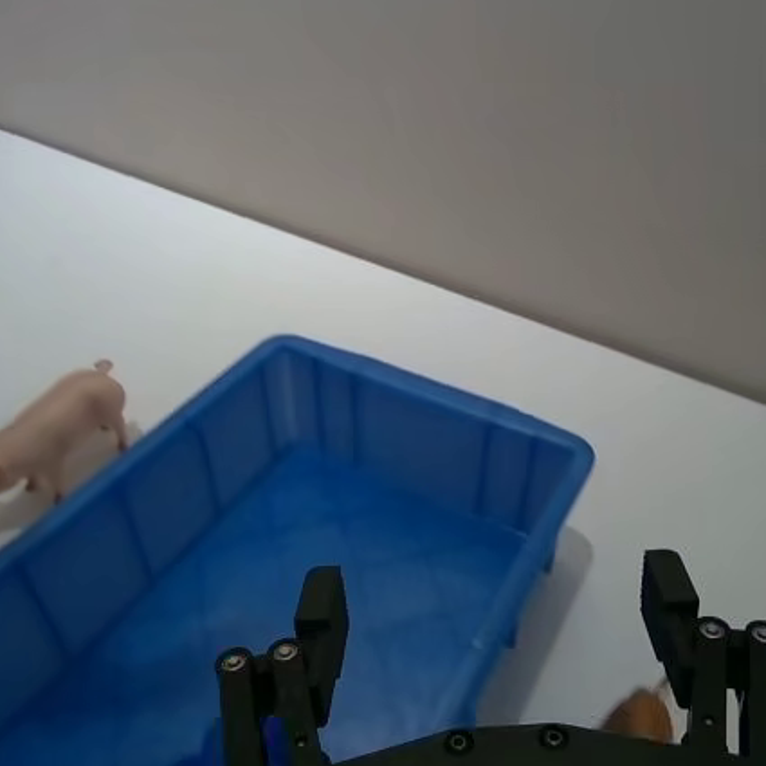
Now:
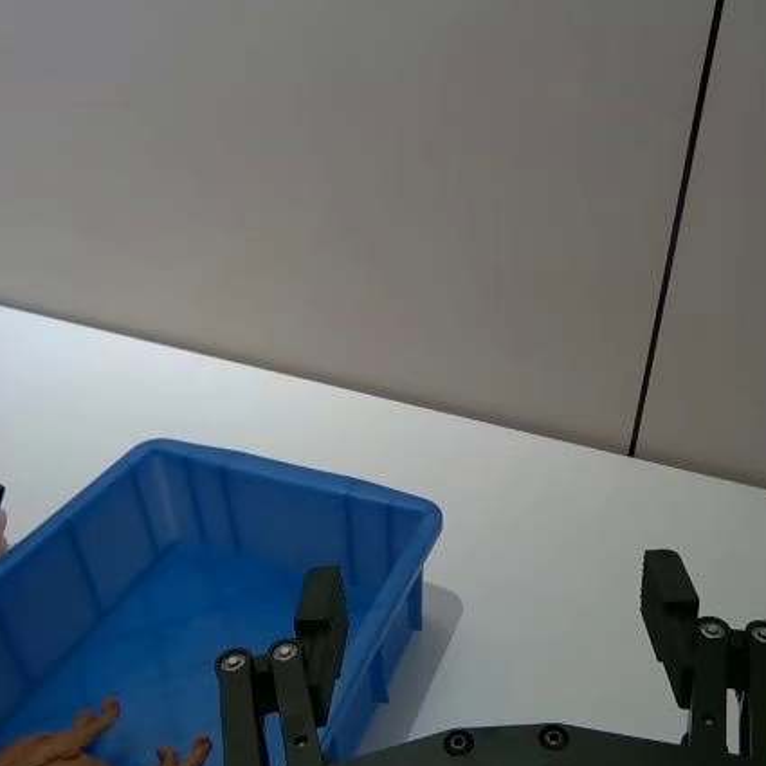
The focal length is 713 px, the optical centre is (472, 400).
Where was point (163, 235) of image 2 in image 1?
[293, 111]
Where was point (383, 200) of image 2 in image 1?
[543, 90]
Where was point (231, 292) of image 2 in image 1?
[359, 181]
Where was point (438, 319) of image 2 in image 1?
[586, 233]
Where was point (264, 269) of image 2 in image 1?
[398, 158]
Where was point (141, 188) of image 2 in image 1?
[275, 56]
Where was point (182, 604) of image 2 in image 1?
[300, 512]
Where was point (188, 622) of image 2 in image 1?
[305, 532]
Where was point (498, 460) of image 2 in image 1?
[634, 396]
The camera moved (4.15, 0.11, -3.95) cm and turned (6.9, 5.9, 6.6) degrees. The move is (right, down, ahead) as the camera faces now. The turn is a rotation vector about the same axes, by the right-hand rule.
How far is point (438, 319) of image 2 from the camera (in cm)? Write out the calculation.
In image 1: (586, 233)
Lens distortion: small
Corrected for the turn = (586, 233) rotated by (-6.9, -5.9, -6.6) degrees = (496, 315)
Parallax in x = 496 - 438 = 58 px
Pixels from centre = 496 - 472 = 24 px
Depth = (focal length · move right - pixels from centre · move ahead) / parallax = (713 · 4.15 - 24 · (-3.95)) / 58 = (2958.95 - (-94.8)) / 58 = 3053.75 / 58 = 52.7 cm
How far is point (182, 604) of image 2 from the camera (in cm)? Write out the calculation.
In image 1: (300, 512)
Lens distortion: small
Corrected for the turn = (300, 512) rotated by (-6.9, -5.9, -6.6) degrees = (234, 632)
Parallax in x = 234 - 182 = 52 px
Pixels from centre = 234 - 472 = -238 px
Depth = (focal length · move right - pixels from centre · move ahead) / parallax = (713 · 4.15 - (-238) · (-3.95)) / 52 = (2958.95 - 940.1) / 52 = 2018.85 / 52 = 38.8 cm
